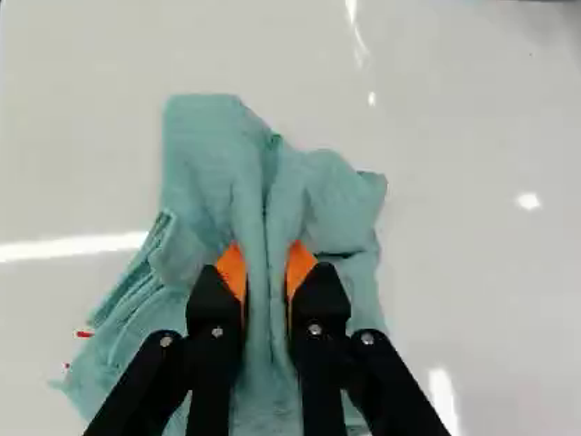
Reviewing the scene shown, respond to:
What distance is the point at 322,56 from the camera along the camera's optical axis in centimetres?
25.9

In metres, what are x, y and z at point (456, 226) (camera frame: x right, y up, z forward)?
(0.112, -0.005, 0.239)

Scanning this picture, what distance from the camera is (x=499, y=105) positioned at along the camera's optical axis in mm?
264

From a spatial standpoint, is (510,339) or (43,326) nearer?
(43,326)

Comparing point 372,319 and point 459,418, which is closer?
point 372,319

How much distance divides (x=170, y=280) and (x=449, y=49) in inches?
10.79

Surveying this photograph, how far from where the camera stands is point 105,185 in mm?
221

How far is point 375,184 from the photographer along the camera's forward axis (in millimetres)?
197

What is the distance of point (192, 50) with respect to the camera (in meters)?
0.250

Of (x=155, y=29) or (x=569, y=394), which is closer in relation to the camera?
(x=569, y=394)

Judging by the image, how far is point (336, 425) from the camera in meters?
0.100

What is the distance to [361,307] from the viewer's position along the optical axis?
7.05 inches

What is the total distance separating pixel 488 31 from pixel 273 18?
0.179 meters

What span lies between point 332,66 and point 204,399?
9.48 inches

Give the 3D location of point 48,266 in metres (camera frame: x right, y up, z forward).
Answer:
(-0.158, -0.032, 0.206)

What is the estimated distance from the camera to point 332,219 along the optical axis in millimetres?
188

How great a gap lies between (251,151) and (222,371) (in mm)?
100
